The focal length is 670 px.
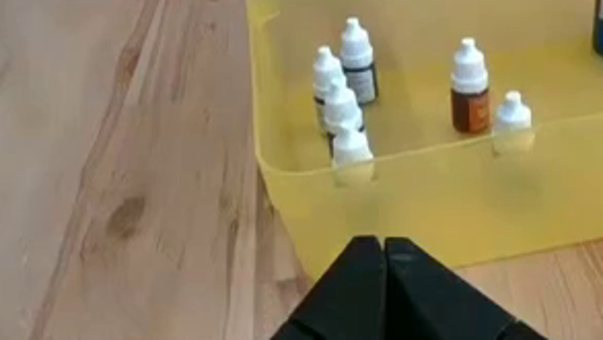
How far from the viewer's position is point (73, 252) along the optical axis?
322 millimetres

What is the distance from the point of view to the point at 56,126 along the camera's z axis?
1.380ft

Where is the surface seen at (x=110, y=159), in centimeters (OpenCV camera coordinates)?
(-10.8, -0.6, 38.3)

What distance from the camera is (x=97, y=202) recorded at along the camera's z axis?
35.0cm

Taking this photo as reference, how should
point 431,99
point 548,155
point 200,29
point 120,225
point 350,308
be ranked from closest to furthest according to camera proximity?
point 350,308
point 548,155
point 120,225
point 431,99
point 200,29

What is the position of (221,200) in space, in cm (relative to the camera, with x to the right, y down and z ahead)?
(-4.0, 1.5, 33.5)

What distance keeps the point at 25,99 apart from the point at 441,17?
282mm

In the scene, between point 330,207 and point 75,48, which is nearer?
point 330,207

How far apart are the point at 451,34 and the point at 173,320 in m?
0.236

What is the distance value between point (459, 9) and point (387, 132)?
0.095m

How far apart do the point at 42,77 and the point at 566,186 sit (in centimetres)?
37.4

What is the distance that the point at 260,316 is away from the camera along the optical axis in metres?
0.272

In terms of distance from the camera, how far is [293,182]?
0.805ft

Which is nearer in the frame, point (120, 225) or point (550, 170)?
point (550, 170)

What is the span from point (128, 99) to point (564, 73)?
26.9cm

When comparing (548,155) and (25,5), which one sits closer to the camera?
(548,155)

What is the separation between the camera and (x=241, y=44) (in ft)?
1.550

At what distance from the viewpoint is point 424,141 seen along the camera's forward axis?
345mm

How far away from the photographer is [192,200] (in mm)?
339

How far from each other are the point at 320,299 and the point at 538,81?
0.325m

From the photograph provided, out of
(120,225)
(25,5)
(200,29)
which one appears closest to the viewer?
(120,225)

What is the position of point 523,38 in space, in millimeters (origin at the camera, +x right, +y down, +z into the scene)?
(136, -80, 400)

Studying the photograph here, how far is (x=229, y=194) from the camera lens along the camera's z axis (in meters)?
0.339
